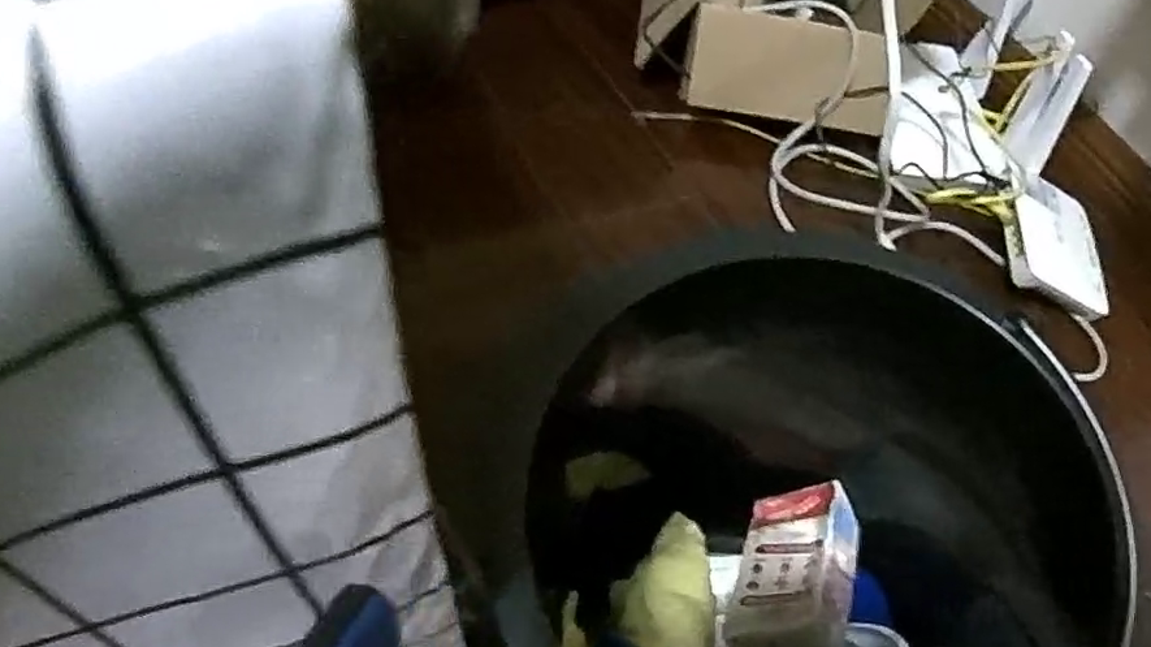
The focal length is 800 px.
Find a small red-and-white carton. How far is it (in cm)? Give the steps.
Pixel: (793, 569)
Edges: (737, 573), (853, 587)
Size in the image = √((853 - 737)² + (587 - 573)²) = 117 px
Physical size ≈ 6.1 cm
Distance = focal length · physical size / size in the image = 800 · 6.1 / 117 = 41.7 cm
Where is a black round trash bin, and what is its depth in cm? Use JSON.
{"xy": [1074, 452], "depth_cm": 29.5}
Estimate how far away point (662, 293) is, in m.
0.301
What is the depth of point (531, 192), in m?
0.660
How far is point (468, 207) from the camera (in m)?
0.639
